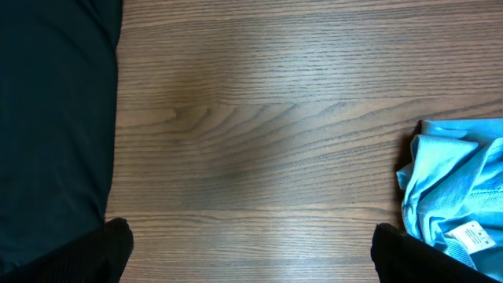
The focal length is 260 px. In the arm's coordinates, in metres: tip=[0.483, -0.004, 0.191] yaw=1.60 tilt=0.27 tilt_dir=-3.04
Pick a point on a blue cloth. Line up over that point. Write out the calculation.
Blue cloth: pixel (451, 179)
Going straight down, the gripper lands at: (254, 139)
Gap right in the picture: about 0.209 m
Gap up in the picture: about -0.035 m
Picture right, in the arm's axes = (cos(yaw), sin(yaw)) = (cos(1.60), sin(1.60)) = (-0.029, 1.000)
Picture up, in the arm's axes = (-sin(yaw), cos(yaw)) = (-1.000, -0.029)
Move = gap right * picture right + gap up * picture up = 0.209 * (-0.029, 1.000) + (-0.035) * (-1.000, -0.029) = (0.029, 0.210) m
New position = tip + move = (0.483, -0.004) + (0.029, 0.210) = (0.512, 0.206) m
Distance to move = sqrt(0.029^2 + 0.210^2) = 0.212 m
Lined up to begin with (within 0.02 m)? 0.212 >= 0.02, so no
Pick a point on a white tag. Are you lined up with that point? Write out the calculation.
White tag: pixel (470, 234)
Going straight down, the gripper lands at: (254, 139)
Gap right in the picture: about 0.248 m
Gap up in the picture: about -0.103 m
Picture right, in the arm's axes = (cos(yaw), sin(yaw)) = (cos(1.60), sin(1.60)) = (-0.029, 1.000)
Picture up, in the arm's axes = (-sin(yaw), cos(yaw)) = (-1.000, -0.029)
Move = gap right * picture right + gap up * picture up = 0.248 * (-0.029, 1.000) + (-0.103) * (-1.000, -0.029) = (0.096, 0.251) m
New position = tip + move = (0.483, -0.004) + (0.096, 0.251) = (0.579, 0.247) m
Distance to move = sqrt(0.096^2 + 0.251^2) = 0.269 m
Lined up (within 0.02 m)? 0.269 >= 0.02, so no
